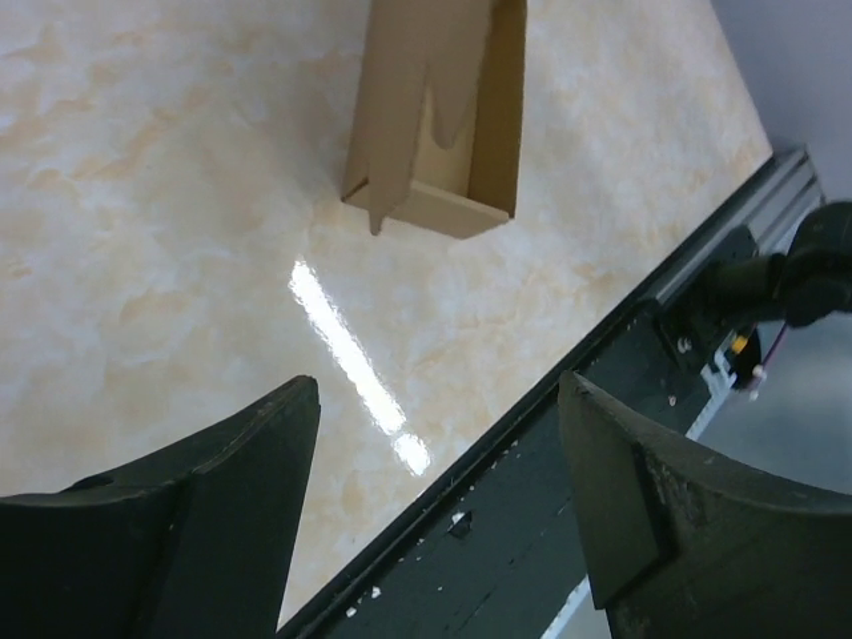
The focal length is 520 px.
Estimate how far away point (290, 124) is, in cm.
30.4
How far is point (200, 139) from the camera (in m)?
0.277
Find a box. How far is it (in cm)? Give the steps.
Location: (433, 160)
Edge pixels: (355, 112), (520, 120)
Span in pixels = sqrt((520 - 355)^2 + (120 - 112)^2) = 165 px
Real span: about 10.4 cm
Distance from the camera = focal length * real span / span in pixels = 520 * 10.4 / 165 = 32.8 cm
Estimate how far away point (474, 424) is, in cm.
34.9
